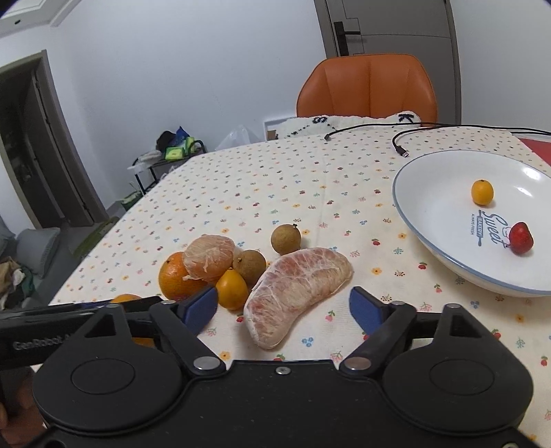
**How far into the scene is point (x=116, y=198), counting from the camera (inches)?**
Looks like 91.4 inches.

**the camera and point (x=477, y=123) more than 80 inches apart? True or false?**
false

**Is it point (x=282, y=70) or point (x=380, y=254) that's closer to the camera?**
point (x=380, y=254)

